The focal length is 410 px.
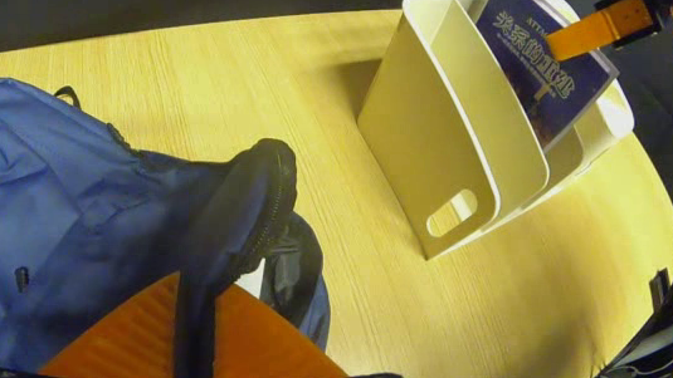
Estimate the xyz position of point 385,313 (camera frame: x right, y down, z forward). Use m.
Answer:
(0.061, 0.149, 0.415)

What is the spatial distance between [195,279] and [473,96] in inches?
15.84

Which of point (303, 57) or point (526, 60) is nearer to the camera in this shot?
point (526, 60)

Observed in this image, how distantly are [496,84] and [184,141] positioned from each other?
14.16 inches

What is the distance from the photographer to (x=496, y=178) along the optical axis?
1.448ft

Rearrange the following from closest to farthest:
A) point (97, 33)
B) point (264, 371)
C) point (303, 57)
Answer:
point (264, 371) → point (97, 33) → point (303, 57)

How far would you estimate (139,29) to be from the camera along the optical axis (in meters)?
0.453

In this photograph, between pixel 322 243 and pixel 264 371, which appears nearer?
pixel 264 371

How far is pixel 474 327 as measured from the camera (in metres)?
0.437

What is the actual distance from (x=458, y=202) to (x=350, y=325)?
21.3 cm

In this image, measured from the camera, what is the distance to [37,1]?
316 millimetres

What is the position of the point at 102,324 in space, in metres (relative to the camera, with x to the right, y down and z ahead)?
(-0.061, 0.047, 0.095)

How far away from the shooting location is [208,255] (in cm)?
13.9

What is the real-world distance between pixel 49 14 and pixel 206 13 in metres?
0.216

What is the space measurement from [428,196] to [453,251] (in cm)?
9.8

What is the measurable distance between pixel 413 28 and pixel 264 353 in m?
0.359

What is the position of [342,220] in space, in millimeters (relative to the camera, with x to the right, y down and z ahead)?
(8, 40, 452)

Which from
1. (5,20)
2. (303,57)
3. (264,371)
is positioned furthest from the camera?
(303,57)

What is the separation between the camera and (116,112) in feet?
1.376

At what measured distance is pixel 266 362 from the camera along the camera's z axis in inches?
3.73

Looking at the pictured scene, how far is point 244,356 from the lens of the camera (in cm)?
9.6

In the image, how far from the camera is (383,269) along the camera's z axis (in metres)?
0.437

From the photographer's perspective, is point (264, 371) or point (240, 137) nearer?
point (264, 371)
